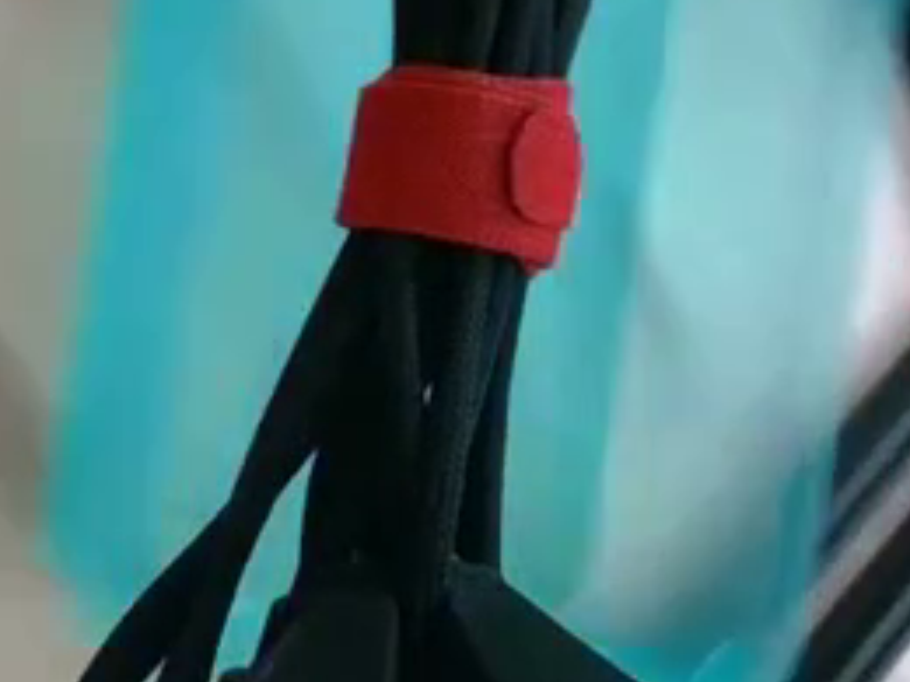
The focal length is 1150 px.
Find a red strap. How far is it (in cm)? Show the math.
Pixel: (460, 166)
Opposite edges: (351, 147), (580, 182)
Size in pixels = √((580 - 351)² + (182 - 147)²) = 232 px
Real size ≈ 2.0 cm
Distance = focal length × real size / size in pixels = 1150 × 2.0 / 232 = 9.9 cm
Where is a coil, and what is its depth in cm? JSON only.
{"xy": [393, 564], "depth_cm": 10.1}
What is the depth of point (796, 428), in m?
0.387
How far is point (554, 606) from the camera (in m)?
0.335
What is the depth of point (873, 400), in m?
0.409
